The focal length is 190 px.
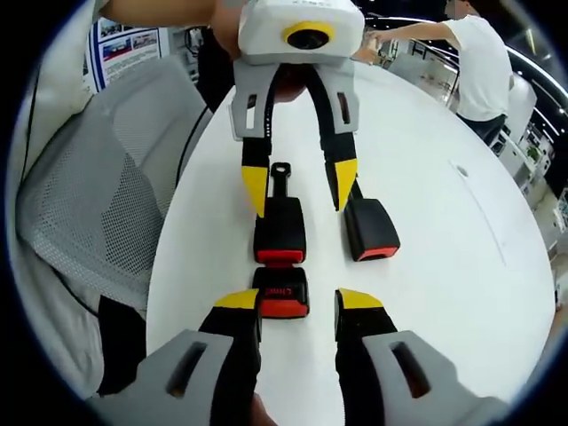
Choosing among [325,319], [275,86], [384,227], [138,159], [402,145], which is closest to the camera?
[275,86]

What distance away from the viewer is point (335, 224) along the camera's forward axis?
0.730 feet

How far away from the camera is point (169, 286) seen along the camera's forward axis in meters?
0.163

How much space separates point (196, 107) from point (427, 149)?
57.1 cm

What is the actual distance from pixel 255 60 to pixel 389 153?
32.4cm

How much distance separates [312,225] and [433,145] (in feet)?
1.502

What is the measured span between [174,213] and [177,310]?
0.127 metres

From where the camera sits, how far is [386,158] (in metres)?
0.317

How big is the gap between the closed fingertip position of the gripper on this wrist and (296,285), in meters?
0.023

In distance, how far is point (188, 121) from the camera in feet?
1.077

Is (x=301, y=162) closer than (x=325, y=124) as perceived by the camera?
No

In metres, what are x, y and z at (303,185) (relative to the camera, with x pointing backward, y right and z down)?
(-0.258, 0.020, -0.036)

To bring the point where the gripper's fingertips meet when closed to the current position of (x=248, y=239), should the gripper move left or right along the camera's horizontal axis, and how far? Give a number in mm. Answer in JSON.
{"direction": "left", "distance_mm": 49}

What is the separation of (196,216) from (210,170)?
86mm

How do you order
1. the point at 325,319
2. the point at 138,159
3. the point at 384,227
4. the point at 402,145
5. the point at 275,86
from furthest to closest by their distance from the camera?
the point at 402,145, the point at 138,159, the point at 384,227, the point at 325,319, the point at 275,86

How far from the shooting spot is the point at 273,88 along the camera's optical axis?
123 millimetres

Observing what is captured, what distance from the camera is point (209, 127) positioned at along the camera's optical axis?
35.2 centimetres

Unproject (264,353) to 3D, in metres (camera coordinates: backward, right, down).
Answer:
(-0.134, -0.022, 0.128)

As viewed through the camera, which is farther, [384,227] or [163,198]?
[163,198]

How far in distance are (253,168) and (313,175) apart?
0.480 feet

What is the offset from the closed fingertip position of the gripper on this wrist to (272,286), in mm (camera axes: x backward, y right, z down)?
(-21, -18, -1)

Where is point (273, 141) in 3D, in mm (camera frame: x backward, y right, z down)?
(-322, -27, -127)

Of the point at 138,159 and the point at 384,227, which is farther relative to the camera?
the point at 138,159

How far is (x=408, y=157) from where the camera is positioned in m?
0.330

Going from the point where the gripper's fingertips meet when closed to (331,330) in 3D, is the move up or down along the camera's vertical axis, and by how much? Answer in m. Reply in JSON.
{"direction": "down", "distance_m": 0.051}

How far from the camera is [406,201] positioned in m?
0.254

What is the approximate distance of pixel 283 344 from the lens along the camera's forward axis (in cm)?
14.1
